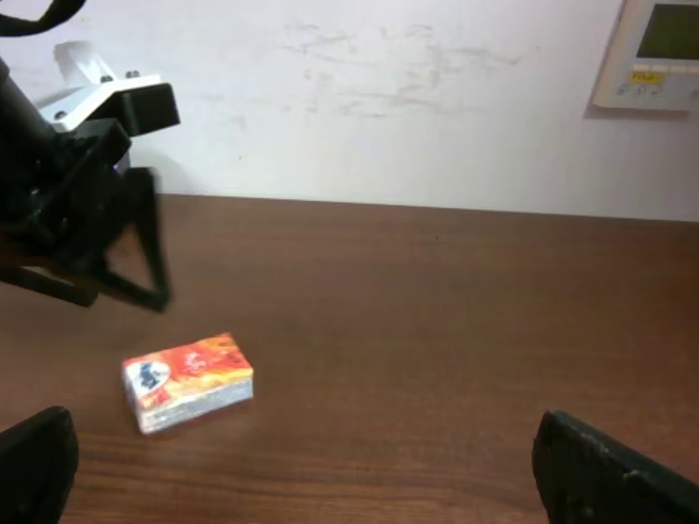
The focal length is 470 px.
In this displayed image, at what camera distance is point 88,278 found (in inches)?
7.40

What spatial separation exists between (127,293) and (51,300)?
23.4 cm

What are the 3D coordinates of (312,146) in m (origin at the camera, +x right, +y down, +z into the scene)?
(-0.048, -0.148, 0.602)

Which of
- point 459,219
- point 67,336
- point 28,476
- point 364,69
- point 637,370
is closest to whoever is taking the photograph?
point 28,476

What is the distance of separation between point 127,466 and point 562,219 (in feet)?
1.967

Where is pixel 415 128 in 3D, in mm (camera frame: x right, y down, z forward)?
(82, -167, 603)

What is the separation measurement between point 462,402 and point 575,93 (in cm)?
44.4

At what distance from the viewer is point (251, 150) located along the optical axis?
0.598 m

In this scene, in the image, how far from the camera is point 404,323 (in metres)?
0.414

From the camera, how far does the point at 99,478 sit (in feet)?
0.830

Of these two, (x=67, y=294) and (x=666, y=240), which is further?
(x=666, y=240)

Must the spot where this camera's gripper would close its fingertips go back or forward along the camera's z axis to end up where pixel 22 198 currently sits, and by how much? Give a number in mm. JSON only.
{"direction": "forward", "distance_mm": 88}

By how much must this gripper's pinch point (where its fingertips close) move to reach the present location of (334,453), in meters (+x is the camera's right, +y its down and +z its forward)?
(0.000, 0.083, 0.195)

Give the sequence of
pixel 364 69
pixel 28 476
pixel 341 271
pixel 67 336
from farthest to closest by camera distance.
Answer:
pixel 364 69
pixel 341 271
pixel 67 336
pixel 28 476

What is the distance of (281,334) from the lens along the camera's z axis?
0.383m

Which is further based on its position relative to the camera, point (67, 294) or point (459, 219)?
point (459, 219)

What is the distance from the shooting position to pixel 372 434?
1.001 feet

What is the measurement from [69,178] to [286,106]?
0.422 meters

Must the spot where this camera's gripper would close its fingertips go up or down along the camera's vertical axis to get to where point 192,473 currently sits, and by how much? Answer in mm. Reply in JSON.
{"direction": "down", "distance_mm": 88}

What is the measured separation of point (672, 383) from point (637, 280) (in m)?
0.173

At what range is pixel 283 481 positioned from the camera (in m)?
0.268

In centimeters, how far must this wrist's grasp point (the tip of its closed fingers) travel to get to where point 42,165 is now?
17.3

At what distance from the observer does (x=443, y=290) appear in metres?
0.469

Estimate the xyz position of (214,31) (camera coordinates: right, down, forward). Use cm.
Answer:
(-15.4, -26.4, 52.4)

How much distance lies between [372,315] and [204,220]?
0.826 feet

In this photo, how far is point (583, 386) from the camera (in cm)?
36.9
